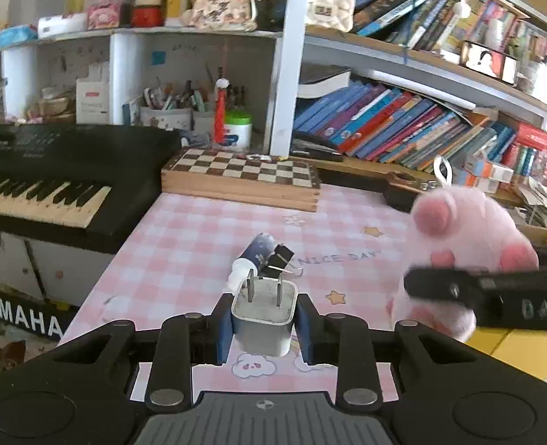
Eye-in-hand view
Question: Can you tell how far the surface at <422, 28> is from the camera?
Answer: 61.8 cm

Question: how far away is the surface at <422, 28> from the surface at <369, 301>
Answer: 63.6 cm

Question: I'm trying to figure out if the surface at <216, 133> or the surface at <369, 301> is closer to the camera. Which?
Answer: The surface at <369, 301>

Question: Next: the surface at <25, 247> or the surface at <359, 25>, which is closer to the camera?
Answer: The surface at <359, 25>

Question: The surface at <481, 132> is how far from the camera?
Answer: 72.8 cm

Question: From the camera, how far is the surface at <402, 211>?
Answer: 65.2 cm

